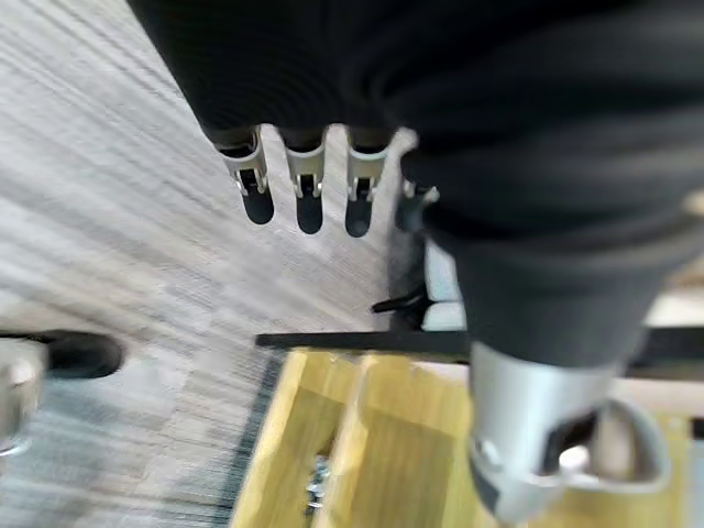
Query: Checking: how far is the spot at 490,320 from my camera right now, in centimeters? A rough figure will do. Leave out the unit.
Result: 6
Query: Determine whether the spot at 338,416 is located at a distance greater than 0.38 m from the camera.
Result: Yep.
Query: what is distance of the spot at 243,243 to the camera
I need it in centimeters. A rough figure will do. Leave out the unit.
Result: 63
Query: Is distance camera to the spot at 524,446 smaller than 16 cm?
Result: Yep.
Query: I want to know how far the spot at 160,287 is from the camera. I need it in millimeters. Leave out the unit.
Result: 544
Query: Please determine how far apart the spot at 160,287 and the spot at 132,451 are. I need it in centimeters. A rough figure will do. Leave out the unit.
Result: 25
